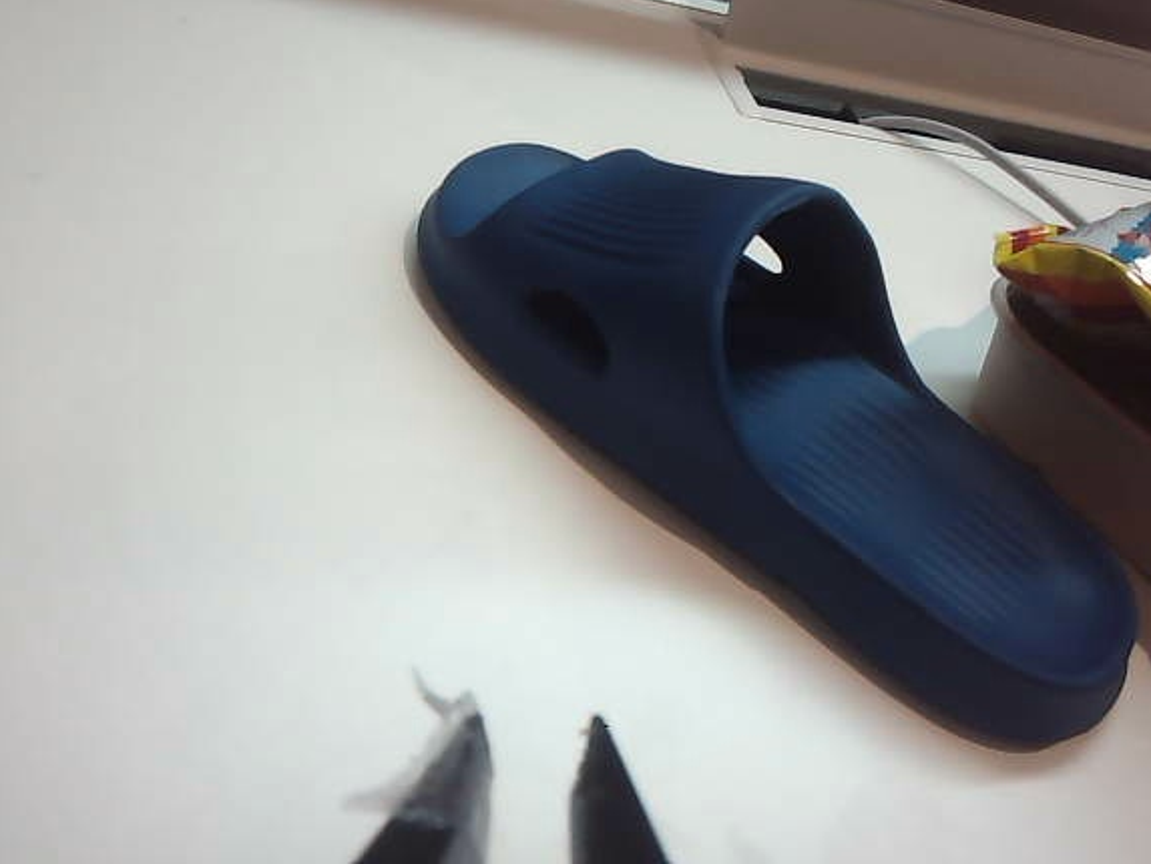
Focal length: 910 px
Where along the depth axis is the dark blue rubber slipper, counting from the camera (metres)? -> roughly 0.290 m
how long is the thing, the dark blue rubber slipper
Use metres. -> roughly 0.266 m
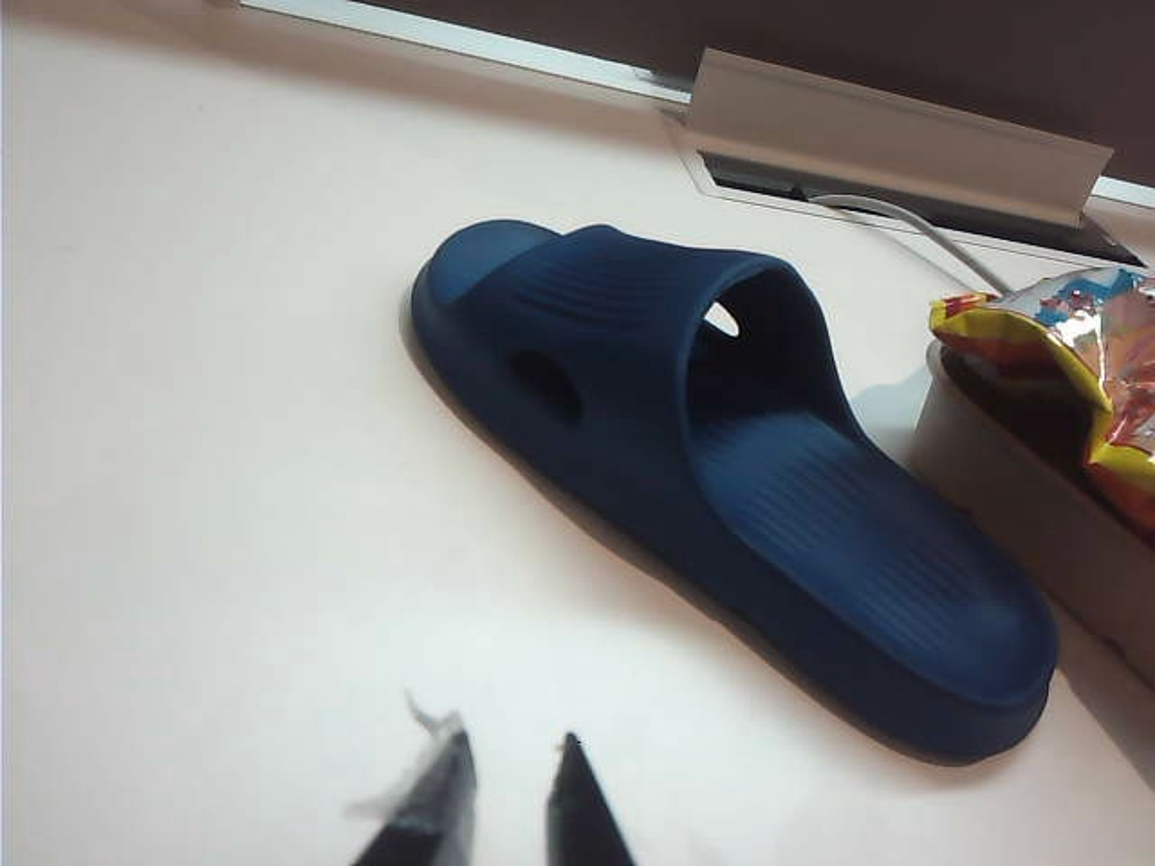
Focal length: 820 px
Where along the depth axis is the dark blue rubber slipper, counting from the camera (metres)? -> roughly 0.290 m
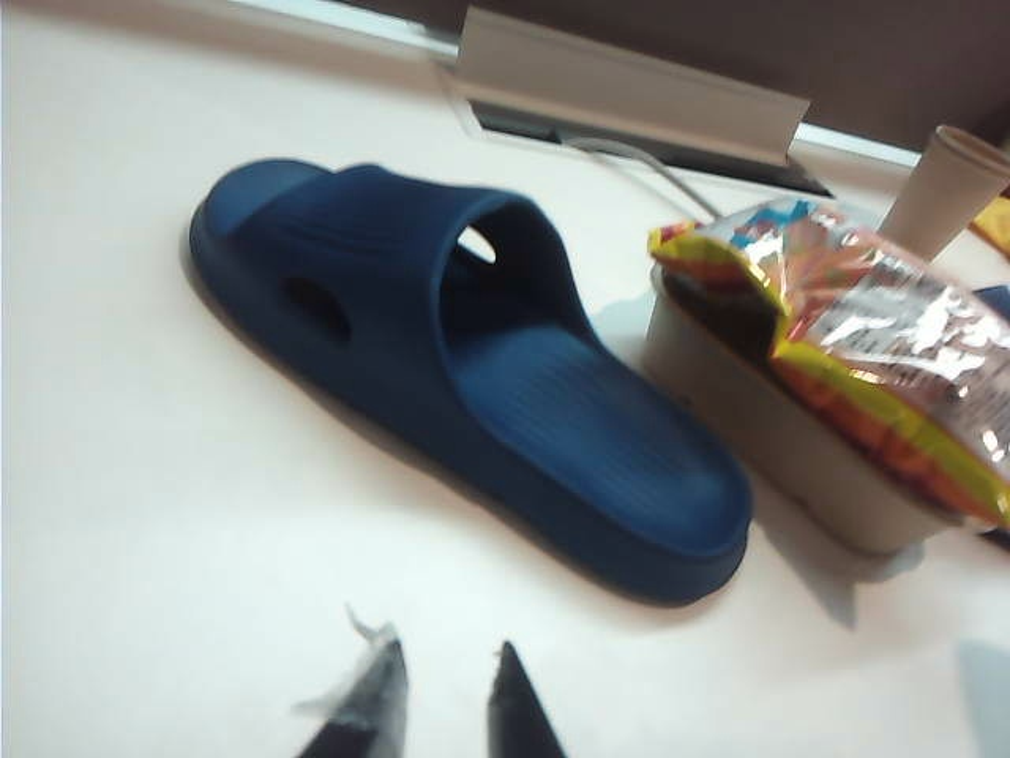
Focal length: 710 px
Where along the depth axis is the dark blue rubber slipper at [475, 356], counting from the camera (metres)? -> roughly 0.291 m
